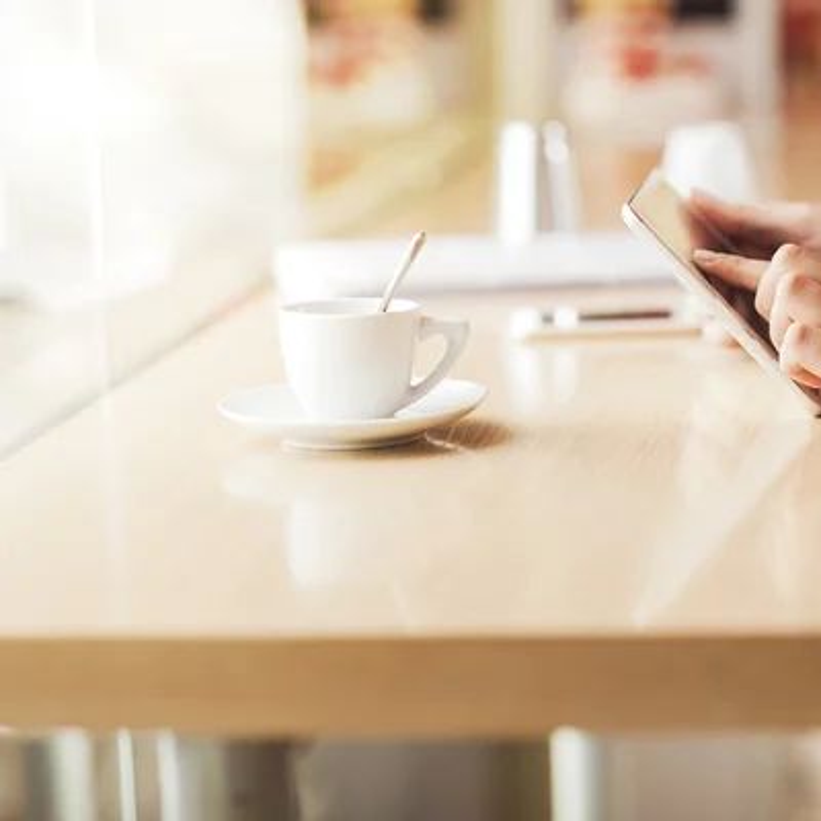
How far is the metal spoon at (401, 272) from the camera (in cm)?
161.1
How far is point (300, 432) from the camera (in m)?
1.573
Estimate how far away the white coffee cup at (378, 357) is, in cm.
156.2
